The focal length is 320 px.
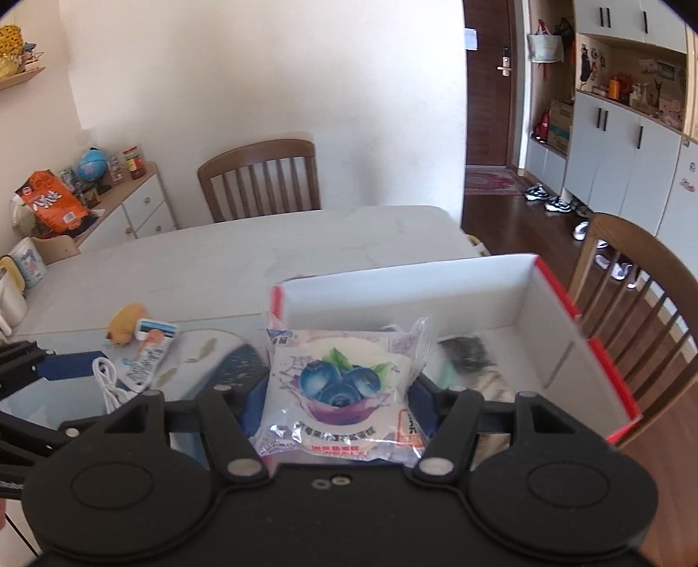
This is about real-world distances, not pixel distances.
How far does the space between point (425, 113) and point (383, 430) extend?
125.4 centimetres

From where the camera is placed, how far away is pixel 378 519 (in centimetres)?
4.2

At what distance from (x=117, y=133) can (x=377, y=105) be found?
109.6 cm

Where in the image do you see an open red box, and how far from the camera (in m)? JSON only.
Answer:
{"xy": [608, 374], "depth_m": 0.193}

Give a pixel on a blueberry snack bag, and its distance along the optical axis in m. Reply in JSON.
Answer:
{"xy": [340, 384], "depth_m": 0.116}

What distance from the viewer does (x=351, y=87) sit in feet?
3.29

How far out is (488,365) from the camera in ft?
1.05

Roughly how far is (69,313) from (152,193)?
2.635 ft

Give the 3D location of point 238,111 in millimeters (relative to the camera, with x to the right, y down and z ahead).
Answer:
(-392, -707, 1036)

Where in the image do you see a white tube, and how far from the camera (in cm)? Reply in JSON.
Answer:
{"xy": [150, 353], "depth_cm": 38.9}

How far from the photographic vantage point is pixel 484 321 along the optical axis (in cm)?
36.5

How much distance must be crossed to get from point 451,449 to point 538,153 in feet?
9.91

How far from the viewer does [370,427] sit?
110 millimetres

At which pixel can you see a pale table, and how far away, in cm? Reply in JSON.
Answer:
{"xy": [244, 261], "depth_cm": 55.0}

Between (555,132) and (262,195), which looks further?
(555,132)

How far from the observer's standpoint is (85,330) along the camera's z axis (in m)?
0.46

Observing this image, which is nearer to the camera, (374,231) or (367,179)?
(374,231)

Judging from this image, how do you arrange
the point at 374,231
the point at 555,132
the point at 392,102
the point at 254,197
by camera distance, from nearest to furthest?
the point at 374,231
the point at 392,102
the point at 254,197
the point at 555,132

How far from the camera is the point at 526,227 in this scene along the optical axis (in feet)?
6.41

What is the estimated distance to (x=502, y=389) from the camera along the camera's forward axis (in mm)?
271

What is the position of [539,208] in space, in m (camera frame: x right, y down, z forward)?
(1.541, -0.700, 2.134)
